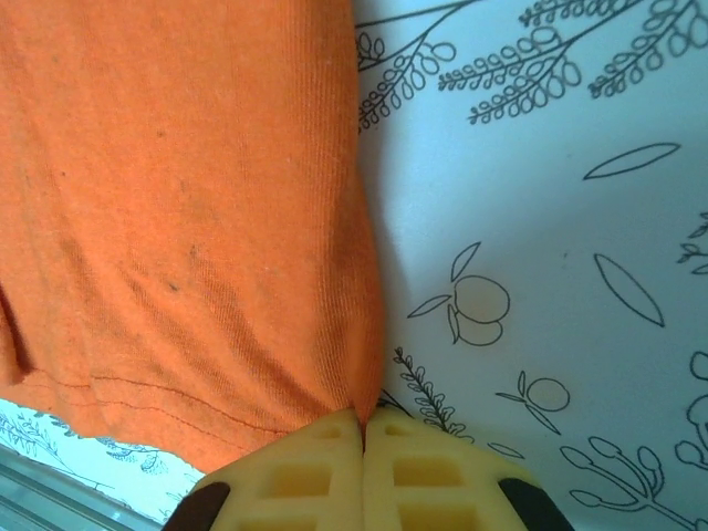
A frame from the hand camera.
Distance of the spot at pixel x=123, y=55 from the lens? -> Estimated at 84 millimeters.
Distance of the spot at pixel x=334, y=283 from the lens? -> Estimated at 79 millimeters.
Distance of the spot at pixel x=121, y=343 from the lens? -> Estimated at 121 millimeters.
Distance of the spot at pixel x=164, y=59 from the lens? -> Estimated at 79 millimeters.
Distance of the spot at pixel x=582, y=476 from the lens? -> Estimated at 77 millimeters.
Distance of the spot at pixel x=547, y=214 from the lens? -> Estimated at 63 millimeters.
